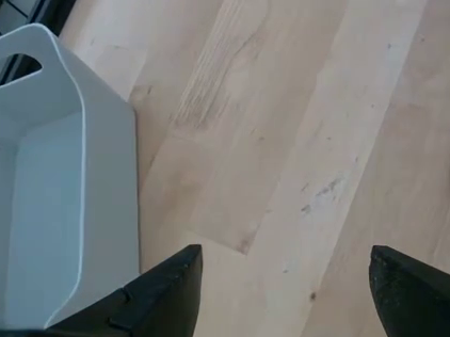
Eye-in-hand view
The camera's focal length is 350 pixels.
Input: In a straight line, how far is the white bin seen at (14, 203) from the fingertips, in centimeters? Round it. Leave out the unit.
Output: 28
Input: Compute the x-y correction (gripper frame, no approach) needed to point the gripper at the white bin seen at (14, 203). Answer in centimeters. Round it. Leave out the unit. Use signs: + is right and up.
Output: -21, -5
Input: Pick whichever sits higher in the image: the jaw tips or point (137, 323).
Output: the jaw tips
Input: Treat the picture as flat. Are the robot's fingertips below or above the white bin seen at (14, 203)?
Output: below
